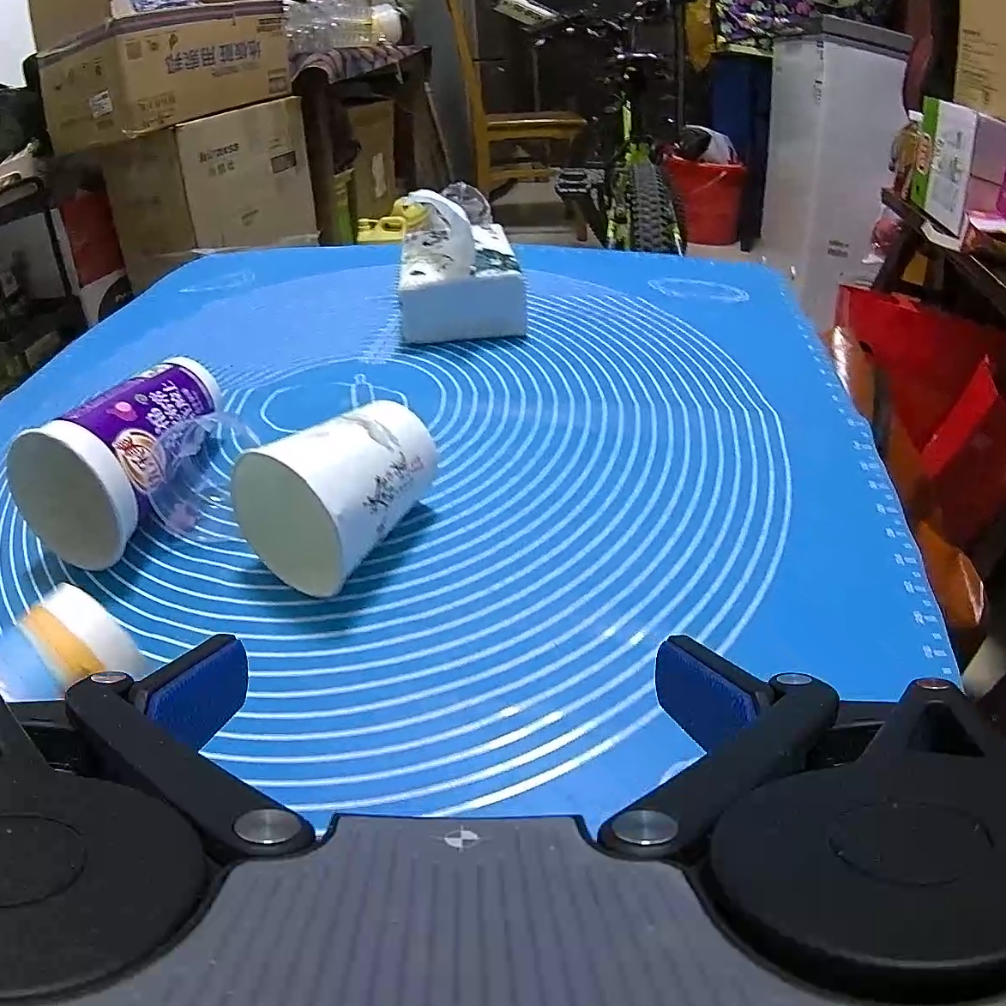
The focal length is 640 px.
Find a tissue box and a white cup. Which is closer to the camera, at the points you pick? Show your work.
Tissue box: at (479, 303), depth ≈ 44.0 cm
White cup: at (317, 496), depth ≈ 23.7 cm
Comparison: 23.7 < 44.0
Closer: white cup
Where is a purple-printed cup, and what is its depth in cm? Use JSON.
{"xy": [84, 477], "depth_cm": 25.7}
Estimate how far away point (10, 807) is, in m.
0.05
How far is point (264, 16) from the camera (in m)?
1.00
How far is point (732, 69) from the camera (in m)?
1.69
